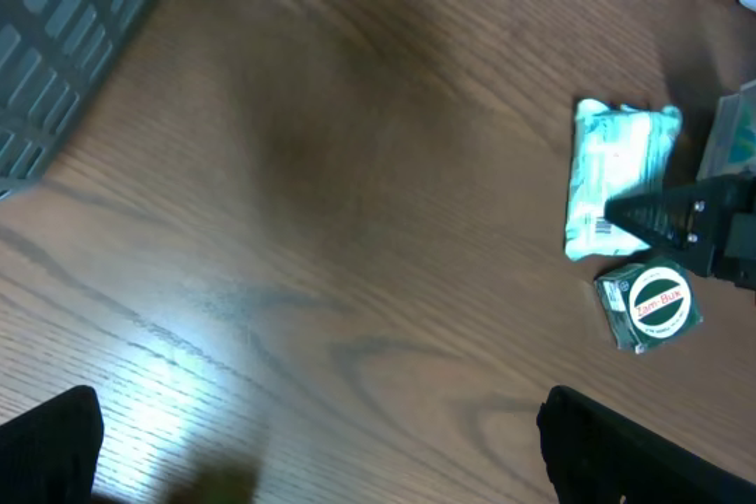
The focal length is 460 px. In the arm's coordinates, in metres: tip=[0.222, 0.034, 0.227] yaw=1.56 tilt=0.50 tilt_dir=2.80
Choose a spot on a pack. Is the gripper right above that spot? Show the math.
Pack: at (613, 177)
Spot straight below the gripper: (257, 302)
Offset right in the image ~ 0.275 m
Offset up in the image ~ 0.099 m
Image right, in the arm's axes = (cos(yaw), sin(yaw)) = (cos(1.56), sin(1.56)) = (0.011, 1.000)
Image up, in the arm's axes = (-sin(yaw), cos(yaw)) = (-1.000, 0.011)
Move = offset right * image right + offset up * image up = 0.275 * (0.011, 1.000) + 0.099 * (-1.000, 0.011) = (-0.096, 0.276) m
Target = tip + move = (0.222, 0.034) + (-0.096, 0.276) = (0.126, 0.310) m
Length of the move = sqrt((-0.096)**2 + 0.276**2) = 0.292 m
Lined up (within 0.02 m)? 0.292 >= 0.02, so no
